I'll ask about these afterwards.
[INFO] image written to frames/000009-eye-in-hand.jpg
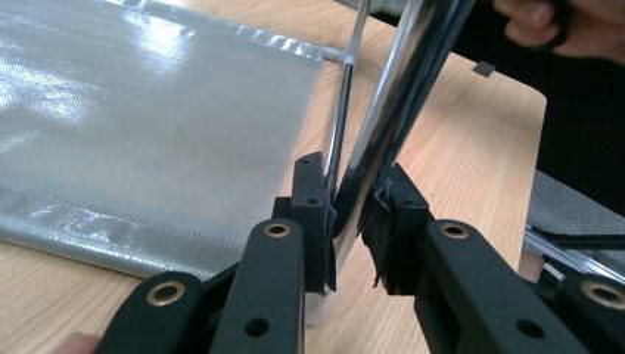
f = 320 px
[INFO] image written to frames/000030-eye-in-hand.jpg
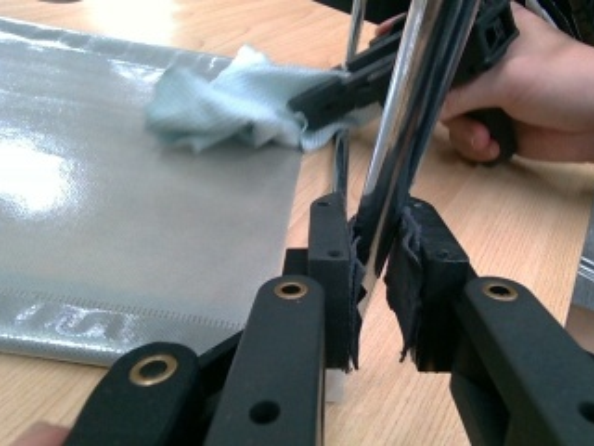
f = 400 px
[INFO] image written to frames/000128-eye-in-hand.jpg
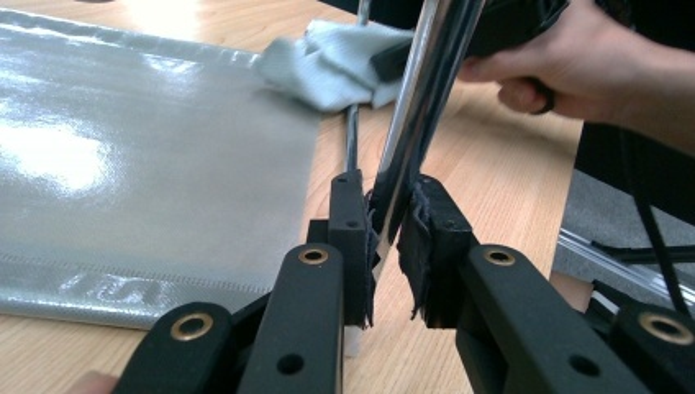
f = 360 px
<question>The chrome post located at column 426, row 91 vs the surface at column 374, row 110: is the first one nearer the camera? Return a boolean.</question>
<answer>true</answer>
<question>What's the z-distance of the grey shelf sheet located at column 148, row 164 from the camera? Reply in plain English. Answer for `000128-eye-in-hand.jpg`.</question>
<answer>Somewhere near 21.3 centimetres.</answer>
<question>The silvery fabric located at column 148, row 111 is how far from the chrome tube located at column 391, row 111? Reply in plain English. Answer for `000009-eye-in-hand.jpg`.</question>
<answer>I'd say 17.8 centimetres.</answer>
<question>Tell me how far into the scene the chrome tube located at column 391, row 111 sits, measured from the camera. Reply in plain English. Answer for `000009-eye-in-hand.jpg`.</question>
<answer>The depth is 7.4 centimetres.</answer>
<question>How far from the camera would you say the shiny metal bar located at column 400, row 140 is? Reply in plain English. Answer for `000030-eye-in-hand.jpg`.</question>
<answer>About 8.0 centimetres.</answer>
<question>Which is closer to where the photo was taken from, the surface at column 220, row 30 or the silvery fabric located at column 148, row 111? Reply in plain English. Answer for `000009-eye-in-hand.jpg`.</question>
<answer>Pretty sure it's the silvery fabric located at column 148, row 111.</answer>
